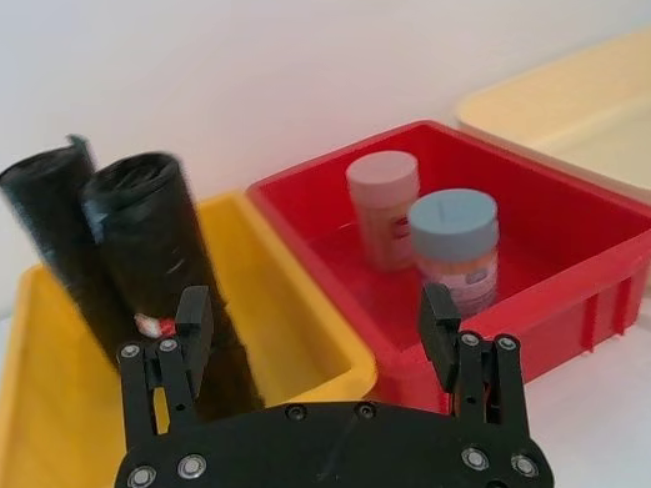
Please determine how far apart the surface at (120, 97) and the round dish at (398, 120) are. not in the image
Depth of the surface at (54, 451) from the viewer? about 27.3cm
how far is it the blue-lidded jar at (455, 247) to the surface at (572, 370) about 10.7cm
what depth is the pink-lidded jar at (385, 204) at about 38.2cm
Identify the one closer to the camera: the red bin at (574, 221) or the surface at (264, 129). the red bin at (574, 221)
